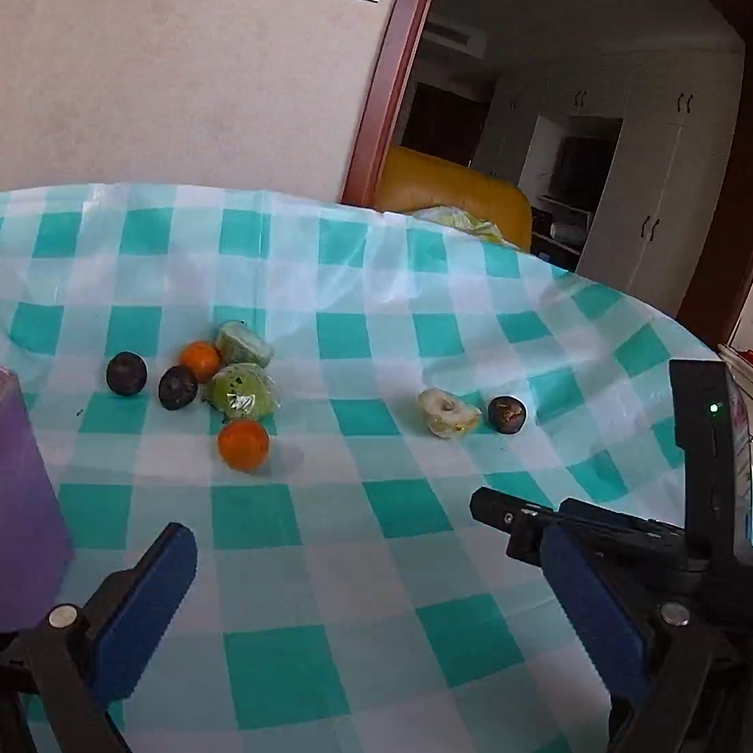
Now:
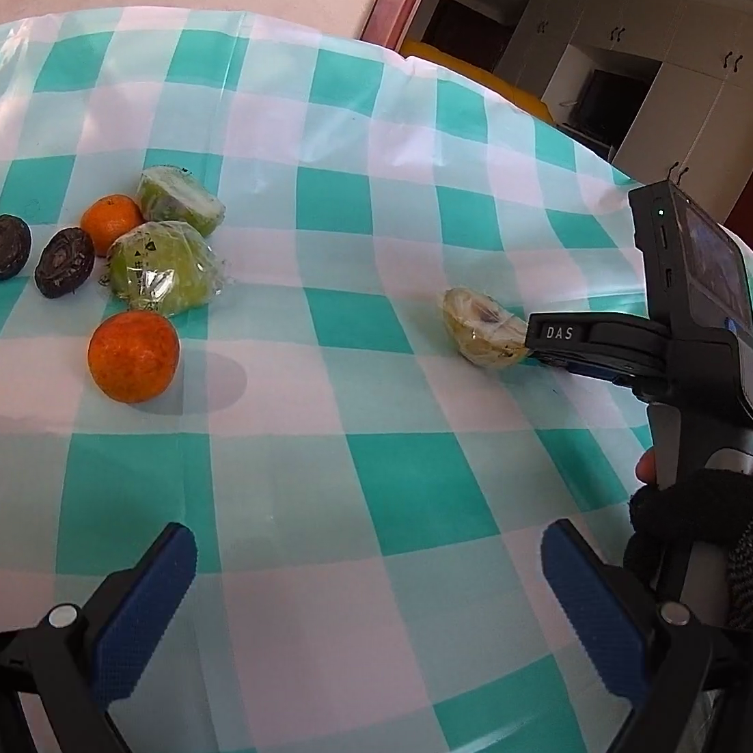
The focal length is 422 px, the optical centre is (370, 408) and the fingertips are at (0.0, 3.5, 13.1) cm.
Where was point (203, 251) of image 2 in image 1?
[268, 382]
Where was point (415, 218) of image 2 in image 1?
[399, 341]
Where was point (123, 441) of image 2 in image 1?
[242, 489]
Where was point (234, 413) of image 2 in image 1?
[300, 473]
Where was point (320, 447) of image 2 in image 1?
[348, 489]
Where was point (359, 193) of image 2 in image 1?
[359, 327]
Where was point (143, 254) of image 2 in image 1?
[235, 385]
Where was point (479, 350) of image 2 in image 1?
[440, 428]
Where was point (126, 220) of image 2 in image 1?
[212, 360]
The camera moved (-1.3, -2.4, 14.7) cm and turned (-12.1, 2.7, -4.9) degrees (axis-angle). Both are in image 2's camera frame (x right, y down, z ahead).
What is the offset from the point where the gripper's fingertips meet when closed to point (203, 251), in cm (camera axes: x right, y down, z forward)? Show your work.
In image 1: (268, 382)
Lens distortion: too large to triangulate
Depth: about 19.5 cm
Right of the camera: about -8.7 cm
Down from the camera: about -8.2 cm
Offset = (right, down, depth) - fingertips = (-8.7, -8.2, 19.5) - (0.0, 3.5, 13.1) = (-8.7, -11.7, 6.4) cm
If I closed now, would that point be between the fingertips? no
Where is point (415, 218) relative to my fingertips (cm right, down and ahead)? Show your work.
In image 1: (399, 341)
Lens distortion: too large to triangulate
Depth: about 30.2 cm
Right of the camera: about 3.4 cm
Down from the camera: about -14.7 cm
Offset = (right, down, depth) - fingertips = (3.4, -14.7, 30.2) - (0.0, 3.5, 13.1) = (3.4, -18.2, 17.1) cm
If I closed now, would that point be between the fingertips? no
